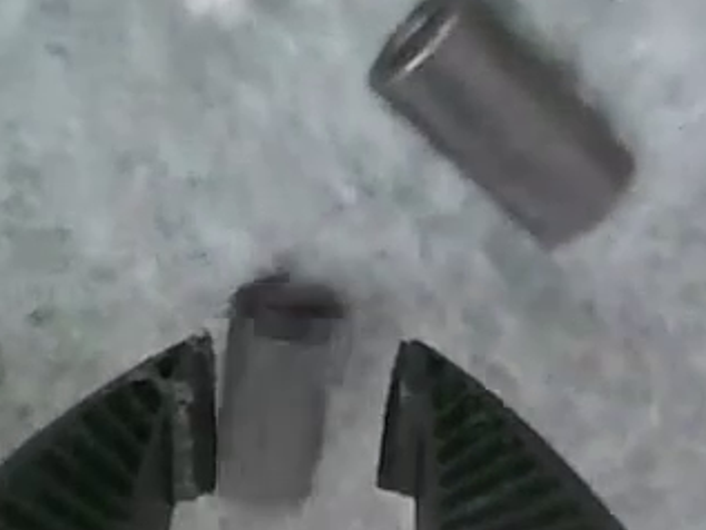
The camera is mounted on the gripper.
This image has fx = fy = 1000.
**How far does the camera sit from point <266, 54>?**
13.9 cm

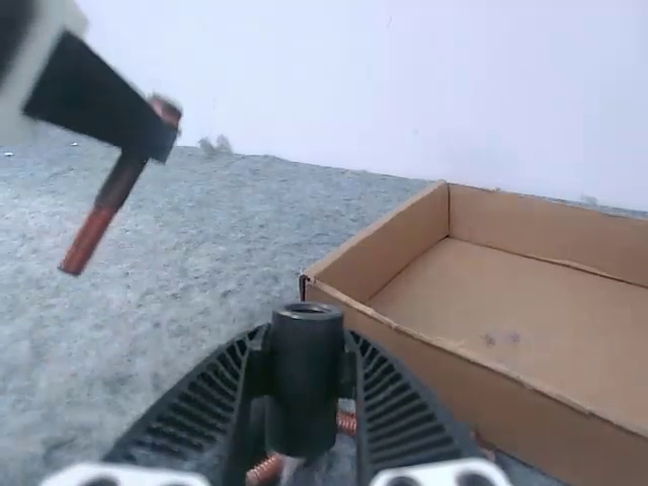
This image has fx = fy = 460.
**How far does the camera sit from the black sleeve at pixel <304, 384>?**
11.6 cm

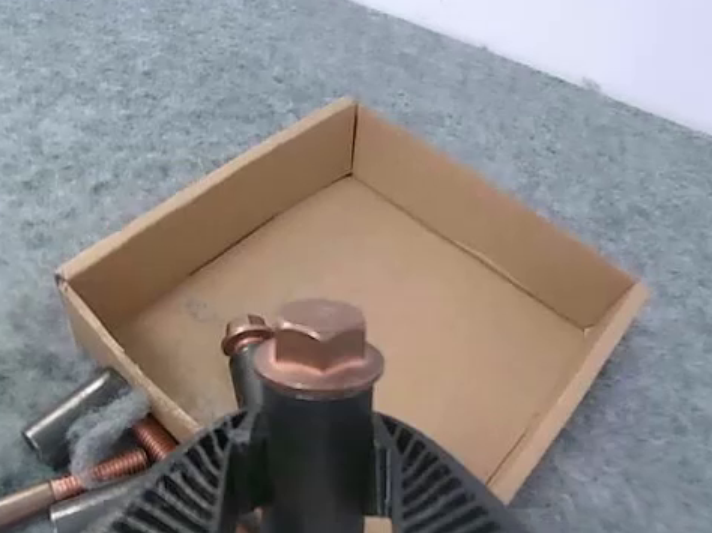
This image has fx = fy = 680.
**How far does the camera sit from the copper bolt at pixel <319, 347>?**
10.6 cm

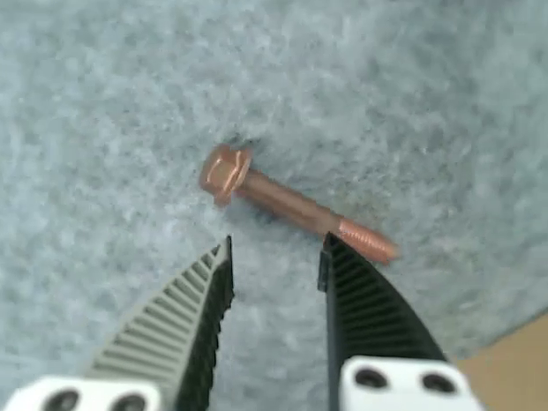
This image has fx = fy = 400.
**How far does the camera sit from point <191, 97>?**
14.1 cm

